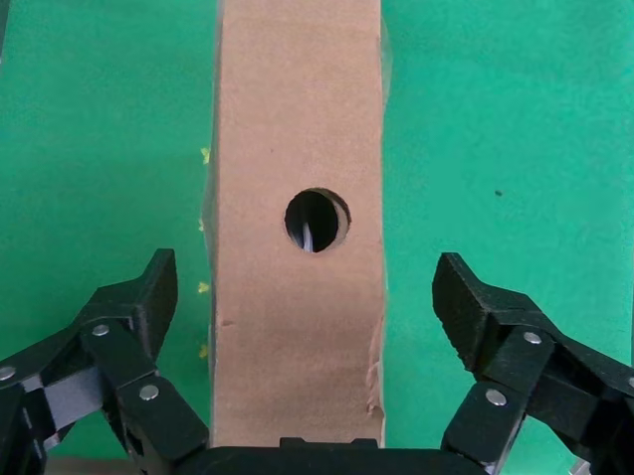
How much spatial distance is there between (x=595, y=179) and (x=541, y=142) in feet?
0.215

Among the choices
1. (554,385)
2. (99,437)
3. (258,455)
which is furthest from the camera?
(99,437)

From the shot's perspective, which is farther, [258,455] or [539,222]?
[539,222]

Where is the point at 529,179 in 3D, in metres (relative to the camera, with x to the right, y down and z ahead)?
(0.209, -0.057, 0.446)

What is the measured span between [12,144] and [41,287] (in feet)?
0.441

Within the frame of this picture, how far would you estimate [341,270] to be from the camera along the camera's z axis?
123 millimetres

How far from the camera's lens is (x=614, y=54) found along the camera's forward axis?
47.1cm

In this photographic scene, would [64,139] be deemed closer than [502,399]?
No

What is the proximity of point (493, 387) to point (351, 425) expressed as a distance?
0.134 feet

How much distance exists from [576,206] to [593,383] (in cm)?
40.6

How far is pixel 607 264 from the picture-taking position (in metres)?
0.449

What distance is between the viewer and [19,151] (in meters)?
0.371

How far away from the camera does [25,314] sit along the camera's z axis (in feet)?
1.155

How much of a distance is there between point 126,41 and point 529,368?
1.406ft

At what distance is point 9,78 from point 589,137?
565mm

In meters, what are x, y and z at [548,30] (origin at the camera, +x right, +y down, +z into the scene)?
(0.235, -0.212, 0.463)

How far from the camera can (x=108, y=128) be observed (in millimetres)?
384

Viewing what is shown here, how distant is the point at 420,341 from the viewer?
1.362 ft

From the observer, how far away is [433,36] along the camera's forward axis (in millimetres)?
444

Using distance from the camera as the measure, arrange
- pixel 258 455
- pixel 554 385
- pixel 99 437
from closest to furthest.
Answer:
pixel 258 455 → pixel 554 385 → pixel 99 437

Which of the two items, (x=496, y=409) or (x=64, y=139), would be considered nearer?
(x=496, y=409)

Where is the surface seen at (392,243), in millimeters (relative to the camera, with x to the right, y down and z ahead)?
(71, 6, 419)

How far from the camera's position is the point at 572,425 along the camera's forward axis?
10.4 centimetres
